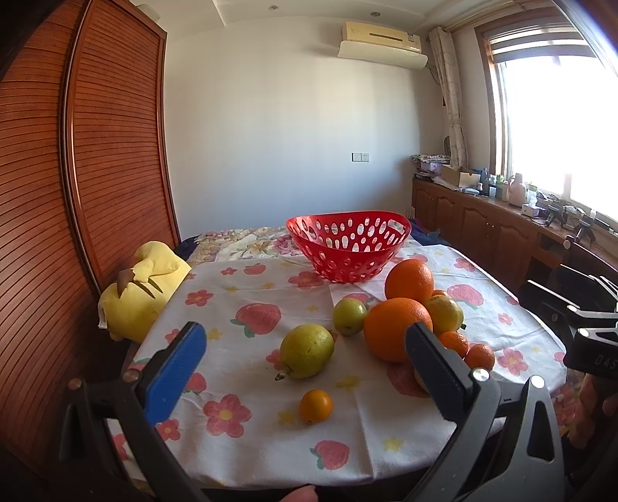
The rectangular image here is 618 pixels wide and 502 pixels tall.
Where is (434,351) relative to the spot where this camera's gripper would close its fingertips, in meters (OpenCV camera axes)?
(0.051, 0.003, -0.051)

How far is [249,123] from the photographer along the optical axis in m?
1.886

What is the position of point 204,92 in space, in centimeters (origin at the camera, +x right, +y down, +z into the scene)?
(-95.7, -153.5, 168.7)

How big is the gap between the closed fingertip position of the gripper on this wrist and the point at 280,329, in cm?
22.0

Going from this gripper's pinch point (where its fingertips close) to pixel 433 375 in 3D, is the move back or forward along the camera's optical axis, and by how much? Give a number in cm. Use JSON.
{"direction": "back", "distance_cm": 5.5}

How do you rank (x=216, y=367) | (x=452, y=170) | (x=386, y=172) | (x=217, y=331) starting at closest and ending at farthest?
(x=216, y=367), (x=217, y=331), (x=452, y=170), (x=386, y=172)

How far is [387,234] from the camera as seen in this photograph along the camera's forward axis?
0.508 metres

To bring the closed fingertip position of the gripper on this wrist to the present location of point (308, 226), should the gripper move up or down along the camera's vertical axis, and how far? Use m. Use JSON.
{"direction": "up", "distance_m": 0.103}

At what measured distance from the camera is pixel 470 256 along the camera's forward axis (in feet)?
4.974

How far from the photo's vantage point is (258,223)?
7.588 feet

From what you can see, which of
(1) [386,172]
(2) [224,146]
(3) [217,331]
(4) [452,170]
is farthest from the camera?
(1) [386,172]

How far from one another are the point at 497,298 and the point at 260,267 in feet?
1.672

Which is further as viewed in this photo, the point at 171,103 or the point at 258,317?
the point at 171,103

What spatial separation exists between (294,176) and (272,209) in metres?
0.380

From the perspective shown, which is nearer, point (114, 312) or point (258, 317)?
point (258, 317)

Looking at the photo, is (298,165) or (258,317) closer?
(258,317)

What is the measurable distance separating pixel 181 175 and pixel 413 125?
238.2cm

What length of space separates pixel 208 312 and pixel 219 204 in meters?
2.026

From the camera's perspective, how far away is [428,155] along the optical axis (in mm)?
2124

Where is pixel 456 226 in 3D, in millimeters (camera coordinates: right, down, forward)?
(1228, -244, 1655)

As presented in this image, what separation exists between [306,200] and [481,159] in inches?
68.55

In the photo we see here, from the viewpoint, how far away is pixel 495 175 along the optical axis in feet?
4.781

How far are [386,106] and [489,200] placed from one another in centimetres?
133.0

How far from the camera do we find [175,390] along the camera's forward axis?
71mm

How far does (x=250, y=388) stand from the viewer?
23.9cm

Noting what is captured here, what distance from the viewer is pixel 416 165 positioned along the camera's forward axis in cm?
215.2

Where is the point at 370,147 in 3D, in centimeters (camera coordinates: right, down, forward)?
(62.7, -105.4, 207.6)
